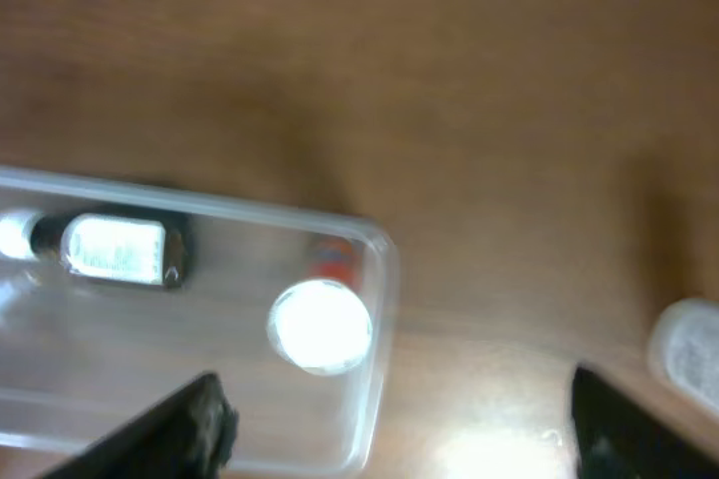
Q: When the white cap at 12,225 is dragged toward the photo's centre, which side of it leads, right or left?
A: Right.
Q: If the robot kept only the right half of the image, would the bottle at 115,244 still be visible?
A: No.
